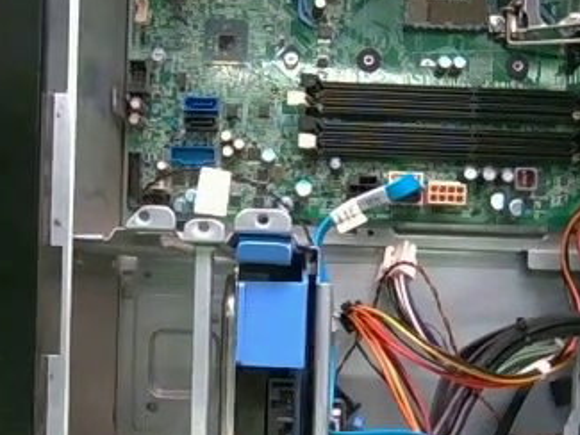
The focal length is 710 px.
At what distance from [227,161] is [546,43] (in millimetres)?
169

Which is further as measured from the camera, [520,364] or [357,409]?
[357,409]

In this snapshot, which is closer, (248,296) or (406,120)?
(248,296)

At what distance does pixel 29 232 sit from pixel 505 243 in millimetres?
248

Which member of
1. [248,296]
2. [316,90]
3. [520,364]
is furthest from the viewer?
[316,90]

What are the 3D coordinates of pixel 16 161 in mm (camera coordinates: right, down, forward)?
(-78, -16, 204)

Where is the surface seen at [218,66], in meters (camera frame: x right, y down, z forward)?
(-0.036, -0.075, 0.367)

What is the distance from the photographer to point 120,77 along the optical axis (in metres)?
0.358

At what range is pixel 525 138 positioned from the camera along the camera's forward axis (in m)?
0.358

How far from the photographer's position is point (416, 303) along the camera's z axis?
362 millimetres

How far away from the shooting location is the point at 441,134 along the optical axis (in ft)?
1.175

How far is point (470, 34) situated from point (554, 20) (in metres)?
0.042

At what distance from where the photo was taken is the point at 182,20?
1.207ft

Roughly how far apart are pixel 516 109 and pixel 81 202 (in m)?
0.215

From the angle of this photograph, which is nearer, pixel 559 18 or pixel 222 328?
pixel 222 328

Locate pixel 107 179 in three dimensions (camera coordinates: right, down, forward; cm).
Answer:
(-8.5, -1.7, 33.6)

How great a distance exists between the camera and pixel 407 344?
1.001 feet

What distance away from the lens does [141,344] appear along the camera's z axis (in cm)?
36.8

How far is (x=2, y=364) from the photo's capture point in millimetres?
199

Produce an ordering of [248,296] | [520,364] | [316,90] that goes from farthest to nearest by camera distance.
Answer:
1. [316,90]
2. [520,364]
3. [248,296]

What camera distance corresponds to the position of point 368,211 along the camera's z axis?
360mm

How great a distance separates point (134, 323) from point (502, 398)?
0.650ft

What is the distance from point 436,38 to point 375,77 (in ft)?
0.120
